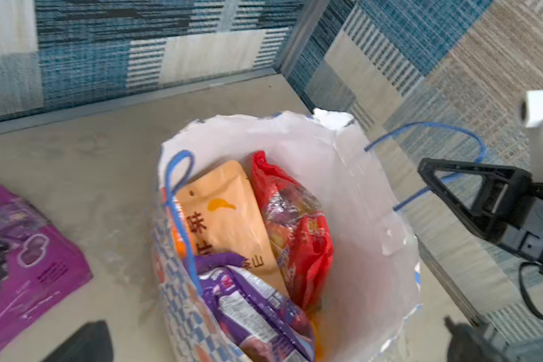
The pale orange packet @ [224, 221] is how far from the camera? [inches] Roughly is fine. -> The pale orange packet @ [224, 221] sits about 18 inches away.
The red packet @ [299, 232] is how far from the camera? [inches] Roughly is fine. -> The red packet @ [299, 232] sits about 17 inches away.
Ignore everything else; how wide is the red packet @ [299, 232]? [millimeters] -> Somewhere near 77 millimeters.
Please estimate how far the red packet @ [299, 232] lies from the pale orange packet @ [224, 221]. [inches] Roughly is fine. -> Around 4 inches.
